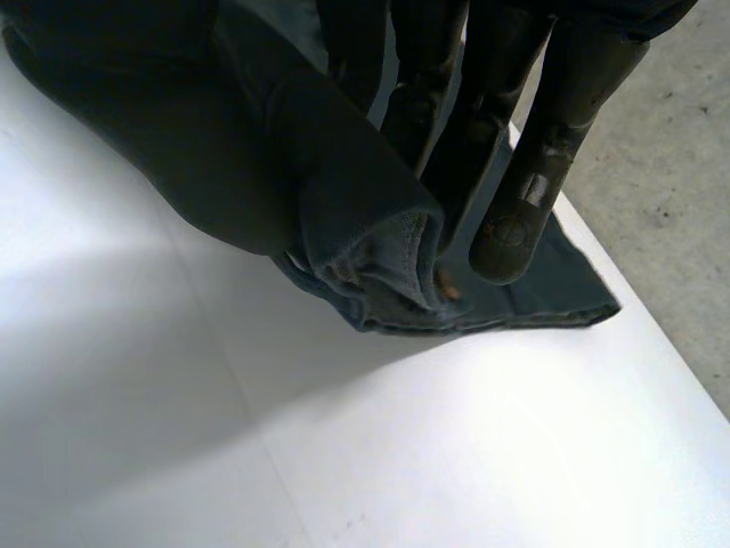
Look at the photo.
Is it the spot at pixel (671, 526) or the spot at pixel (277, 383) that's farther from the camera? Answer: The spot at pixel (671, 526) sits farther back.
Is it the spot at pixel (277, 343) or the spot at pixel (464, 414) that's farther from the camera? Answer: The spot at pixel (464, 414) sits farther back.
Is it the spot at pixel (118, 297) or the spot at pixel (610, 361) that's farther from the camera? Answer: The spot at pixel (610, 361) sits farther back.
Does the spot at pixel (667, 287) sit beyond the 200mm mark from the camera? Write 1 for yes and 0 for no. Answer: 1
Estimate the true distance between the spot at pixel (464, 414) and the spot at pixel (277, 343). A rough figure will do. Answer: 110mm
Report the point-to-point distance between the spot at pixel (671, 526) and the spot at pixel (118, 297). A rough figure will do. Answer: approx 376mm
